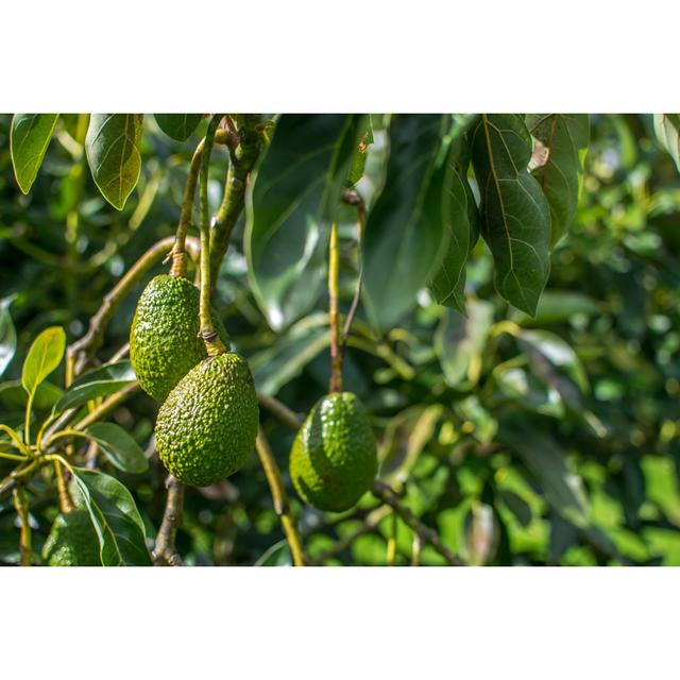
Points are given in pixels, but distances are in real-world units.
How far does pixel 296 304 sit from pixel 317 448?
0.37m

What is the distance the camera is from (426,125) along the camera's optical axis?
1.70 feet

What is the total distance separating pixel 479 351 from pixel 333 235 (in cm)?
78

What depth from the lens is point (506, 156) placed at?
69 cm

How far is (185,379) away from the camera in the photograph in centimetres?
66

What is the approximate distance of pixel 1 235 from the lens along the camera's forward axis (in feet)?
5.21

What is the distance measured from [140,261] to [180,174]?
0.83 m

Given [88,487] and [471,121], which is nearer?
[471,121]

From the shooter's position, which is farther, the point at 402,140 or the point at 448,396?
the point at 448,396

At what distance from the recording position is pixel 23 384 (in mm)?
921

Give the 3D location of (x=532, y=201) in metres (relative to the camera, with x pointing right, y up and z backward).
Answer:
(0.15, 0.11, -0.69)

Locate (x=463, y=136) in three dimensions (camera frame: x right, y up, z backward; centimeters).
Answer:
(10, 16, -71)

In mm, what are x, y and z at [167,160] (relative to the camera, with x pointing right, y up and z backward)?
(-336, 349, -1736)

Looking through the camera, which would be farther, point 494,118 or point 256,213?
point 494,118

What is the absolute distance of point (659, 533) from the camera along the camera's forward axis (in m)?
2.26

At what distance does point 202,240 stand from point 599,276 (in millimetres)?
1643

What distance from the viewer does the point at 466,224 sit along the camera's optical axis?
66 centimetres

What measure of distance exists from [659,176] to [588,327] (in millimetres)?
505

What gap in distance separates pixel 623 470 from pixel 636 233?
1.87ft

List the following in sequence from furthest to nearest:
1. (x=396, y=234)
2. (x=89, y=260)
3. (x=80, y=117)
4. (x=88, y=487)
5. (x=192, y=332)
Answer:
1. (x=89, y=260)
2. (x=80, y=117)
3. (x=88, y=487)
4. (x=192, y=332)
5. (x=396, y=234)

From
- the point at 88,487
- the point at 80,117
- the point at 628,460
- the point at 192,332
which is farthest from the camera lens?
the point at 628,460

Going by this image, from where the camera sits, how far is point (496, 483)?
172 cm

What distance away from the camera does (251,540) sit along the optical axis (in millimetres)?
1737
